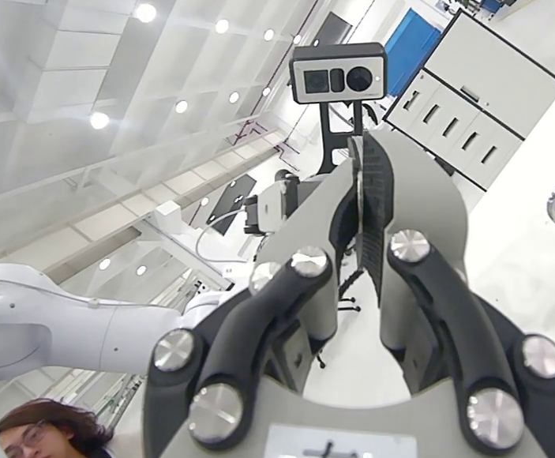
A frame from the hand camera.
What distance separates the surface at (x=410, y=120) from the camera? 1931 mm
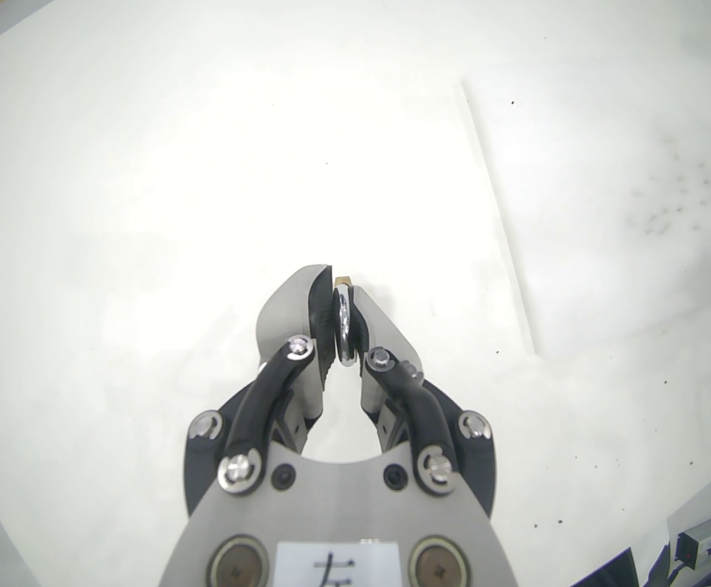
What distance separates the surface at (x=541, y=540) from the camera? 183 mm
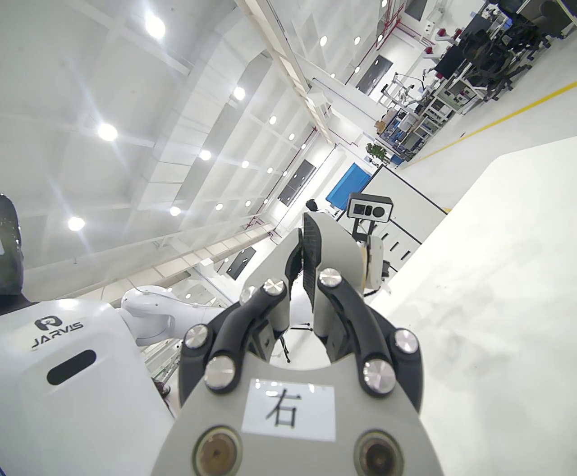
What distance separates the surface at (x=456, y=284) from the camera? 376 mm
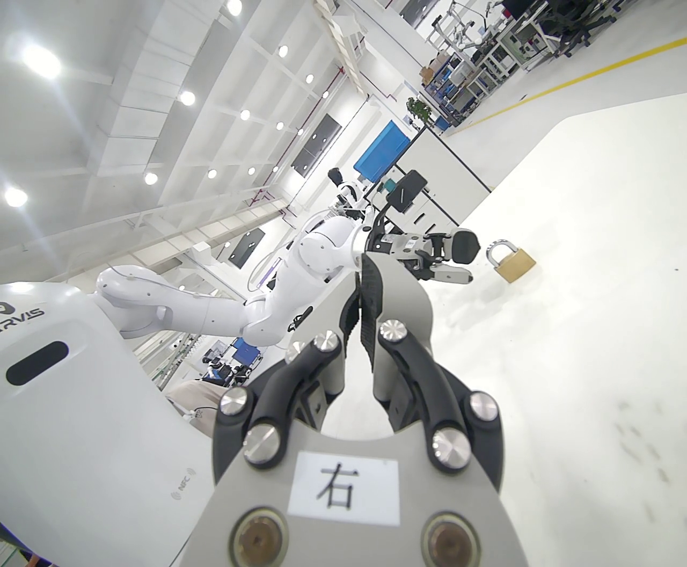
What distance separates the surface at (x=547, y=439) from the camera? 197 mm
